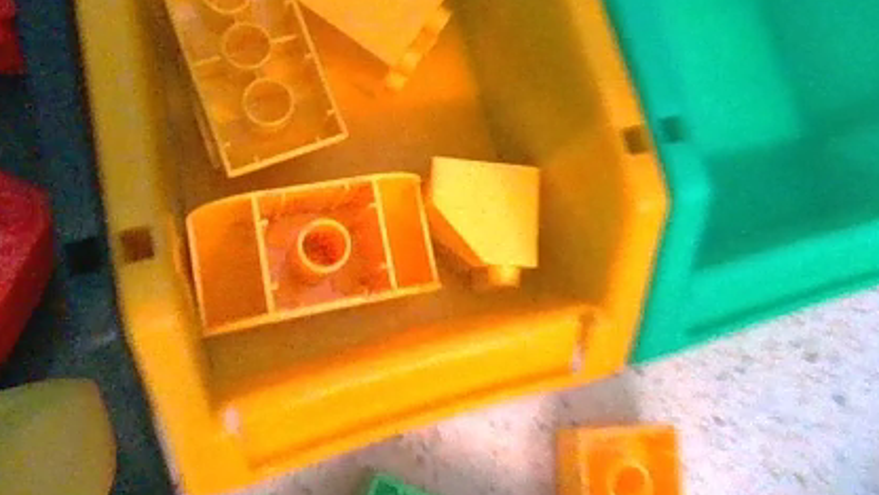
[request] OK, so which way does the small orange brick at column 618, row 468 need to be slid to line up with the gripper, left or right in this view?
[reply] Left.
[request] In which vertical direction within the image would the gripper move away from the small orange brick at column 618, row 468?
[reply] Up.
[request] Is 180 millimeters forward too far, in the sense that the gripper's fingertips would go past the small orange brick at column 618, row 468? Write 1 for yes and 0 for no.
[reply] 1
